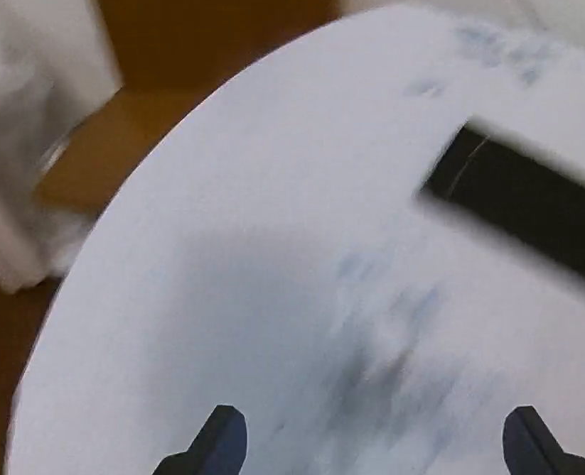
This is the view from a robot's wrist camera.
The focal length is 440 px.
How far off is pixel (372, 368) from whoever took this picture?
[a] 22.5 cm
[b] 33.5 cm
a

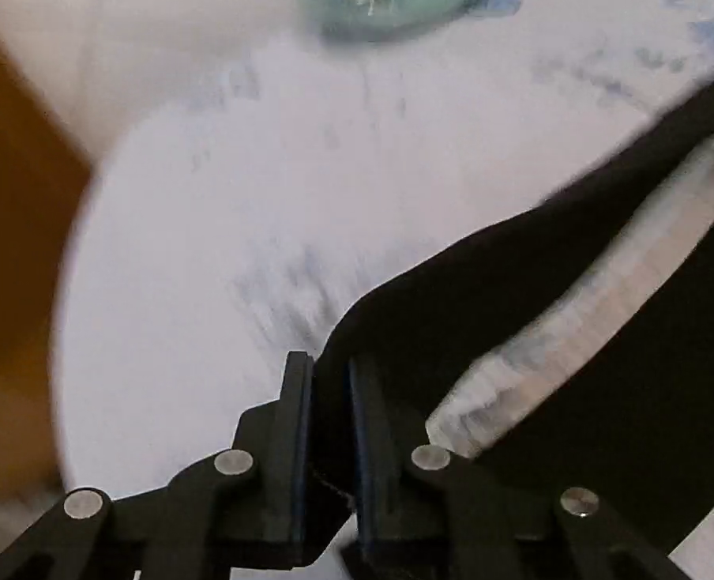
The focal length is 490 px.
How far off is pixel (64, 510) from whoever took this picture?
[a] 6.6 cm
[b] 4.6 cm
a

